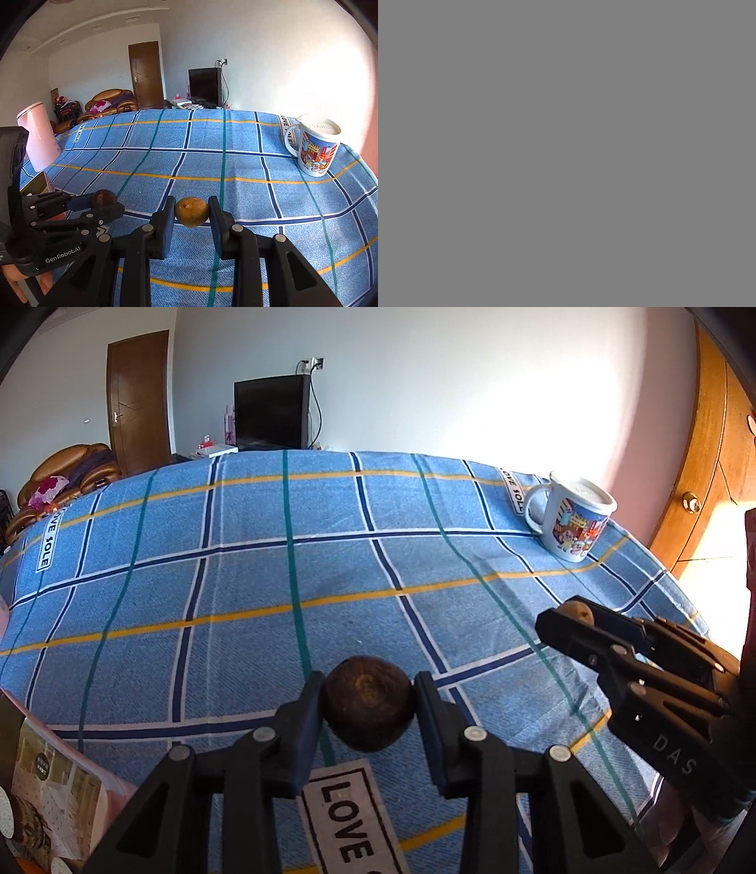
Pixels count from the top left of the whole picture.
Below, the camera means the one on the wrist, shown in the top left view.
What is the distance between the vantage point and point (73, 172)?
0.263 m

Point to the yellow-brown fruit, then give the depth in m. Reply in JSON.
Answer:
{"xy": [191, 215], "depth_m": 0.102}

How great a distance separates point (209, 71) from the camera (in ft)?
4.438

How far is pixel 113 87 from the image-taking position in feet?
10.796

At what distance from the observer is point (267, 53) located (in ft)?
2.633

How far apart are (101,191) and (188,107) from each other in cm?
185.2

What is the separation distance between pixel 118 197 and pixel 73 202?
3.17 inches

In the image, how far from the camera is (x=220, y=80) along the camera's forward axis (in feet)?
4.267

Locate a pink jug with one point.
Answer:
(39, 139)

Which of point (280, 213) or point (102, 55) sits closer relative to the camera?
point (280, 213)

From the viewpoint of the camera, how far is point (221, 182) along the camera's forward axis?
0.215 metres

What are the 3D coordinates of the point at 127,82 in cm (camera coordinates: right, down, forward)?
(-181.7, -232.7, 341.8)

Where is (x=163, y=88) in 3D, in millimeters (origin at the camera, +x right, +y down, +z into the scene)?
(-847, -2304, 4030)

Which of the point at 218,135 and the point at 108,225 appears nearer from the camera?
the point at 108,225

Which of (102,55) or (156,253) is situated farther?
(102,55)

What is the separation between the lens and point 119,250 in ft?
0.201

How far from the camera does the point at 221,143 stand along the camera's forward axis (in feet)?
0.959

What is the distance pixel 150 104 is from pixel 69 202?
178.52 inches

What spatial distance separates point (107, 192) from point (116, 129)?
262 mm

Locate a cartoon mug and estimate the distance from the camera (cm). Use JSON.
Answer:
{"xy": [315, 149], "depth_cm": 17.7}
